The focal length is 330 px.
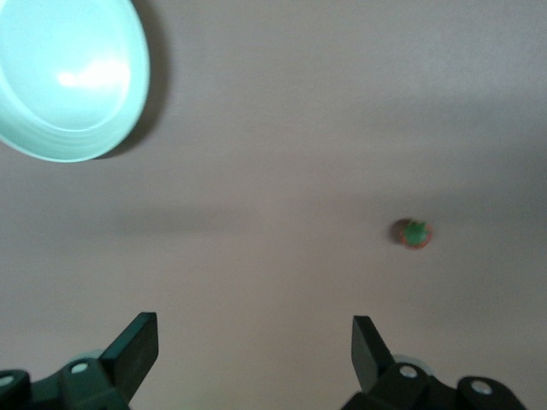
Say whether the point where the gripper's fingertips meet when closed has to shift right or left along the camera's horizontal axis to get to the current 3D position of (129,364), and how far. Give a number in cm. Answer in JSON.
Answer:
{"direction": "left", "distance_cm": 4.4}

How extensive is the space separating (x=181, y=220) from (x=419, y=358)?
350mm

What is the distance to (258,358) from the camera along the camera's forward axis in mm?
443

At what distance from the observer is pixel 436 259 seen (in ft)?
1.255

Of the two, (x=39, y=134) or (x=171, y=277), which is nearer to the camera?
(x=39, y=134)

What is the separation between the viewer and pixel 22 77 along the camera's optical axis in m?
0.333

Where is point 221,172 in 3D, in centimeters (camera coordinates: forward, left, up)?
(36.0, 5.9, 4.0)

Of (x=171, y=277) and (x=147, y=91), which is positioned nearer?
(x=147, y=91)

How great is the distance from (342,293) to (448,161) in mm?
192

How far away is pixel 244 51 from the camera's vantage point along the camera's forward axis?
31.9cm

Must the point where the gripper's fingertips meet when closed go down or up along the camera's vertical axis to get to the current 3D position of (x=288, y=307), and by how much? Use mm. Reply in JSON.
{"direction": "down", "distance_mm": 62}

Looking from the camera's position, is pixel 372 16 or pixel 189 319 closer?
pixel 372 16

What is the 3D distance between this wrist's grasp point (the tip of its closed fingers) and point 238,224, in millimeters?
222

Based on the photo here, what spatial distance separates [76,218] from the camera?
0.387m

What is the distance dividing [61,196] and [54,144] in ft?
0.212

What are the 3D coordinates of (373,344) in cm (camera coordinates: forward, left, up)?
(12.3, -3.6, -5.1)

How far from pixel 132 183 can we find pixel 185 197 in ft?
0.201

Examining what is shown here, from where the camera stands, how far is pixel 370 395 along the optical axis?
0.088 metres

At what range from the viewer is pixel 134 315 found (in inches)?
16.93

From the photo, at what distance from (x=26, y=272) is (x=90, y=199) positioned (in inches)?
5.69

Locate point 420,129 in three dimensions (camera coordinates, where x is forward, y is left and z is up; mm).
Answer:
(335, -146, 81)

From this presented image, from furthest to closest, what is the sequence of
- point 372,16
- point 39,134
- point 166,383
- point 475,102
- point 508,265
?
point 166,383 → point 508,265 → point 39,134 → point 475,102 → point 372,16

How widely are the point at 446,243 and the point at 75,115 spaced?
426mm

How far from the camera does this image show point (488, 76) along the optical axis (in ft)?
1.035

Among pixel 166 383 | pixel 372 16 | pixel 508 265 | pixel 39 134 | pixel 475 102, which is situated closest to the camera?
pixel 372 16

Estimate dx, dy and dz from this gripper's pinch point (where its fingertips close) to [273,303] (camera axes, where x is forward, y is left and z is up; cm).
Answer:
(24.8, -0.8, -5.6)

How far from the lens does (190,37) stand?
12.45 inches
